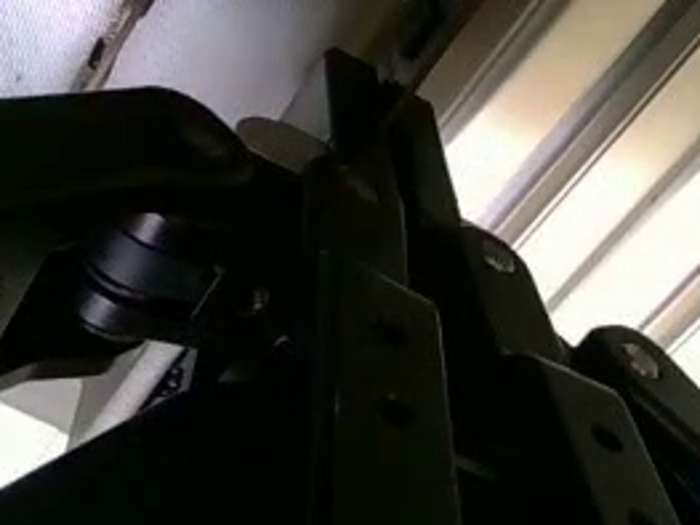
Which sits in front relative to the camera, point (621, 35) or point (3, 459)? -> point (621, 35)
What's the camera's distance to point (91, 30)? Roughly is fine. Spell it out. -> sixteen centimetres
Judging by depth only, is point (214, 161) nearer to the viewer than point (227, 115)? Write 1 for yes and 0 for no. -> 1
what is distance of point (347, 318) to the camera
Roughly is fine. Spell it out. -> nine centimetres
